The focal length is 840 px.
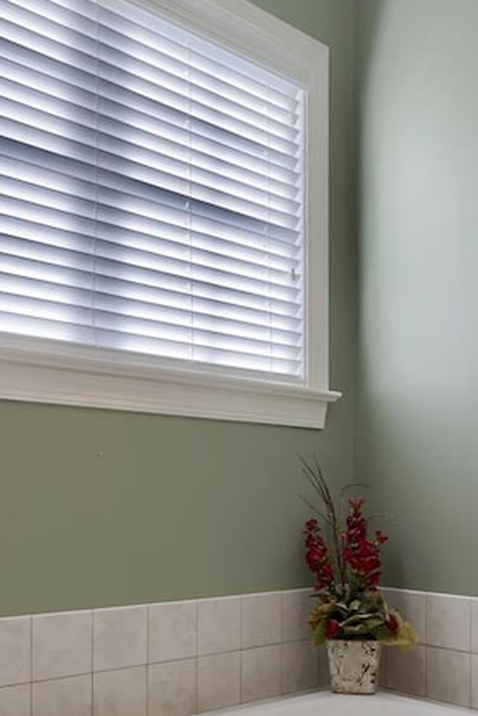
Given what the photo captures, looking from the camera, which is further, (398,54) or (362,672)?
(398,54)

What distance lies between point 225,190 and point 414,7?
80cm

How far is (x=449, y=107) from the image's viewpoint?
2.43 metres

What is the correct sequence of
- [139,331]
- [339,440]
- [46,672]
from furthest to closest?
1. [339,440]
2. [139,331]
3. [46,672]

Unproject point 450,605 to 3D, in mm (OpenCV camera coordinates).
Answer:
(574, 670, 2172)

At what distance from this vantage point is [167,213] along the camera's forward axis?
7.37ft

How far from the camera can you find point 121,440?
2013 millimetres

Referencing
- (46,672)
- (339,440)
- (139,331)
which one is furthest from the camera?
(339,440)

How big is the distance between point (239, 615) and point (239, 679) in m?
0.17

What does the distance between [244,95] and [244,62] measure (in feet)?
0.27

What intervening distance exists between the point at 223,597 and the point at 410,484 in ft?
2.08

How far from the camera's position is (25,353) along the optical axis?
185 cm

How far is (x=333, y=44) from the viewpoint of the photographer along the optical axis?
2.71 m

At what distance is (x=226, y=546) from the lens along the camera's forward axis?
2.18 metres

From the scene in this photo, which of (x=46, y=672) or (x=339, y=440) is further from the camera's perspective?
(x=339, y=440)

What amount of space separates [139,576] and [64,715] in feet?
1.20

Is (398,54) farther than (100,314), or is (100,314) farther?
(398,54)

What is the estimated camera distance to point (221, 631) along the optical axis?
2.11 m

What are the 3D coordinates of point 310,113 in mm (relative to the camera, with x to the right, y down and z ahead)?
(215, -703, 2606)

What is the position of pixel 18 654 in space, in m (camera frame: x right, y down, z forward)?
(-0.47, 0.64, 1.75)

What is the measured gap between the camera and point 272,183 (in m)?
2.52

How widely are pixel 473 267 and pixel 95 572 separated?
1.27 meters

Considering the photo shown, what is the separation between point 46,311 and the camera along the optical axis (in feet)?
6.44
